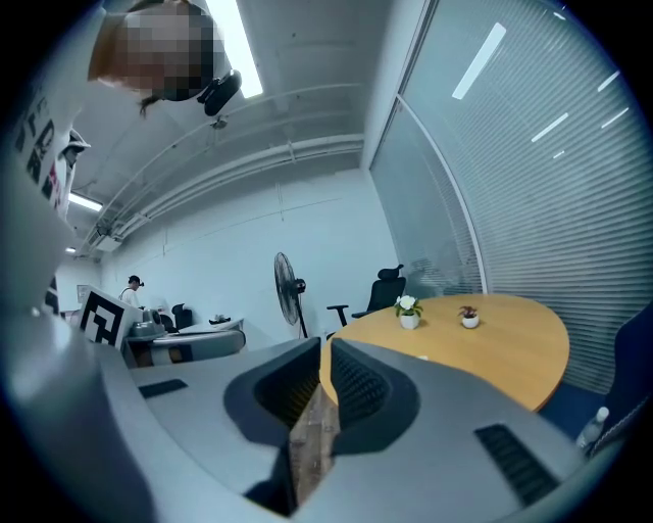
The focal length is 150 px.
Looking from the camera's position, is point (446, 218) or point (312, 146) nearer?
point (446, 218)

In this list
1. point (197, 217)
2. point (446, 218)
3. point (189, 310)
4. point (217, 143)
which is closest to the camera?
point (446, 218)

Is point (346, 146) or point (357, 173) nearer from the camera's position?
point (346, 146)

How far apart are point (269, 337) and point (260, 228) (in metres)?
1.587

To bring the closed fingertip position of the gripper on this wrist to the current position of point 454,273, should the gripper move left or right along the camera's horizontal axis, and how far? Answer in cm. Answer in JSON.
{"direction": "right", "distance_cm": 95.2}

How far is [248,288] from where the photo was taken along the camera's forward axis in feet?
6.700

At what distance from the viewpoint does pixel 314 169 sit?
7.396ft

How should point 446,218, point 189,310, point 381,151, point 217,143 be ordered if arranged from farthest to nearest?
point 189,310
point 217,143
point 381,151
point 446,218

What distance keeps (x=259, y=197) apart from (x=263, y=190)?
13.8 cm

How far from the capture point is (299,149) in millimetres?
1771

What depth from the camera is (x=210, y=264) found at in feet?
6.851

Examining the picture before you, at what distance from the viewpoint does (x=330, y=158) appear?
7.477ft

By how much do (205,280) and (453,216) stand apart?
3116 millimetres

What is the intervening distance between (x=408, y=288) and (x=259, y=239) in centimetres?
211.0

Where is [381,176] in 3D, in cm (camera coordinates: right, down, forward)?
(65.3, -108.3, 170.9)

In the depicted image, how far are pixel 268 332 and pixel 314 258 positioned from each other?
1225 millimetres

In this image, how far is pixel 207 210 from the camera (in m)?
2.206

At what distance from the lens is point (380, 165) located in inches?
65.05

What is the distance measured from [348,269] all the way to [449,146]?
1.665 m

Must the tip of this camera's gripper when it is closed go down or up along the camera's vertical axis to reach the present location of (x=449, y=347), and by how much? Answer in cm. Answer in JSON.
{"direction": "down", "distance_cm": 22.4}

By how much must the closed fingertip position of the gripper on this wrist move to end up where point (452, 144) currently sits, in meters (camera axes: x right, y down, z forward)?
(0.777, -0.791, 0.547)

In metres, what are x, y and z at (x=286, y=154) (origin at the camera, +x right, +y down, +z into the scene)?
(-0.576, -1.476, 1.798)

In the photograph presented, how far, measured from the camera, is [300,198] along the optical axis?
2.188 metres

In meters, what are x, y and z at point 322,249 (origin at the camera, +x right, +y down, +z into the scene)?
(-0.077, -0.184, 2.082)

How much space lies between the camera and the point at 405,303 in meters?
0.620

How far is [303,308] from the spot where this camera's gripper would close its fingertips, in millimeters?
2013
